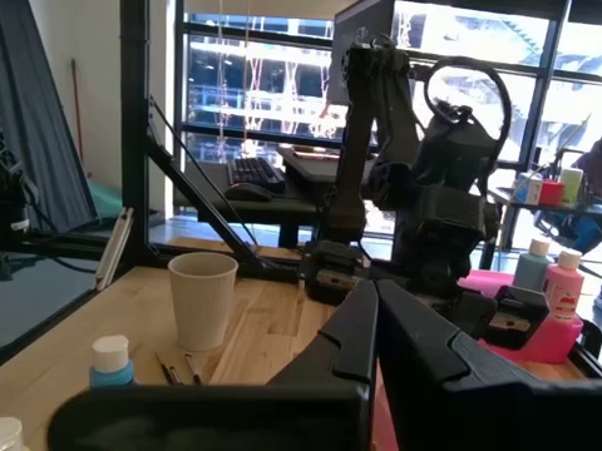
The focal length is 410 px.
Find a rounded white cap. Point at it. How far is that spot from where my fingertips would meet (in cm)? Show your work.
Where the fingertips would meet: pixel (382, 295), depth ≈ 10.9 cm
Rounded white cap: pixel (110, 346), depth ≈ 33.9 cm
Ahead = object depth − fingertip depth = 33.9 − 10.9 = 23.0 cm
Right of the fingertips ≈ -20.4 cm
Down from the fingertips ≈ 8.2 cm
Distance = √(ahead² + right² + down²) = √(23.0² + (-20.4)² + 8.2²) = 31.8 cm
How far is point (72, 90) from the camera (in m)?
3.170
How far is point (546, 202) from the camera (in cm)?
219.2
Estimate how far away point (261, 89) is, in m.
3.430
